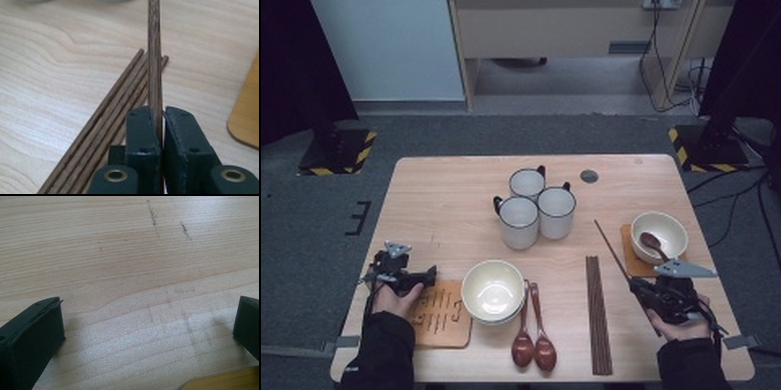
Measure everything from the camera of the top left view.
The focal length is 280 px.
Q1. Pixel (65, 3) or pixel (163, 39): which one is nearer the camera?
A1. Pixel (163, 39).

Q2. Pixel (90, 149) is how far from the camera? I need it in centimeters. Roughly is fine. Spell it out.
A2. Twenty centimetres.

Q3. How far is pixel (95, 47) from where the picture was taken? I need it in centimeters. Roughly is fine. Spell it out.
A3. Twenty-six centimetres.

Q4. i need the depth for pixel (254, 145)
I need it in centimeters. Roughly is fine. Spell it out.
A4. Nineteen centimetres.

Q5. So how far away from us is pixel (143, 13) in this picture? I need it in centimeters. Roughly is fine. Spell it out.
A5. Twenty-eight centimetres.

